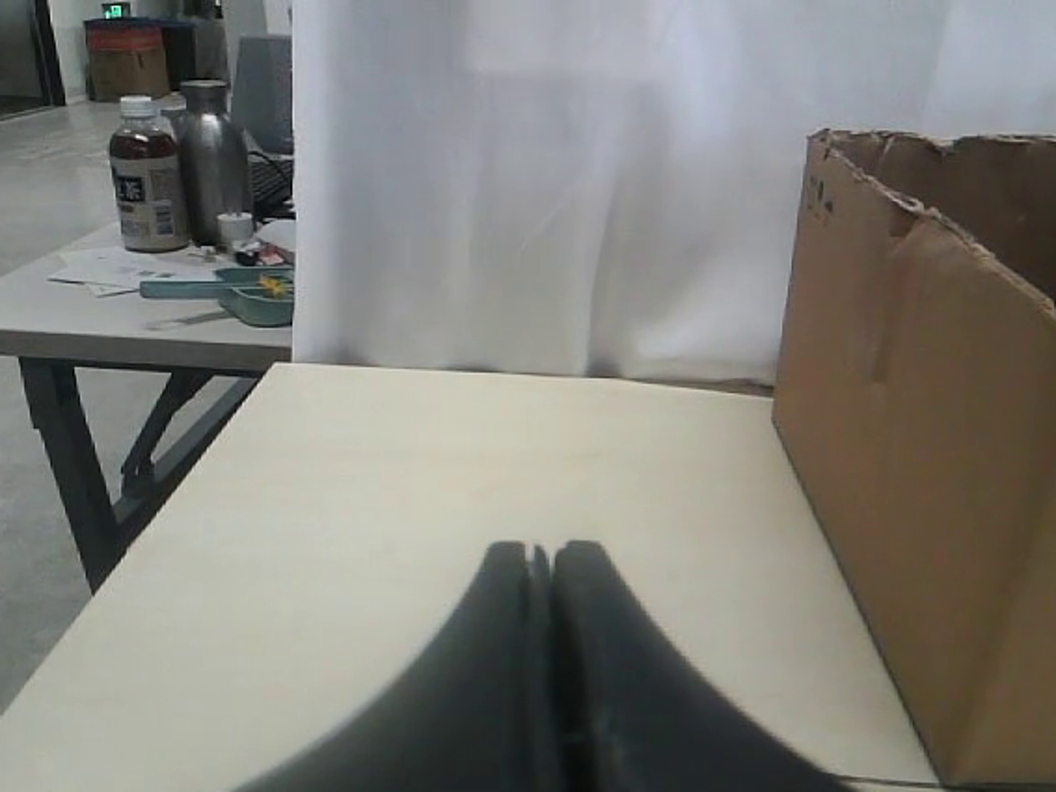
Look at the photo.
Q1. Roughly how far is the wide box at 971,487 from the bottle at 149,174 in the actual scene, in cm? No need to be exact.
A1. The real-world distance between the wide box at 971,487 and the bottle at 149,174 is approximately 91 centimeters.

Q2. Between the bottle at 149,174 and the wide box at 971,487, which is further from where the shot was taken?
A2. Out of the wide box at 971,487 and the bottle at 149,174, the one further from the camera is the bottle.

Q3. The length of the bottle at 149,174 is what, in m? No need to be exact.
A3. The real-world length of the bottle at 149,174 comes to approximately 0.17 meters.

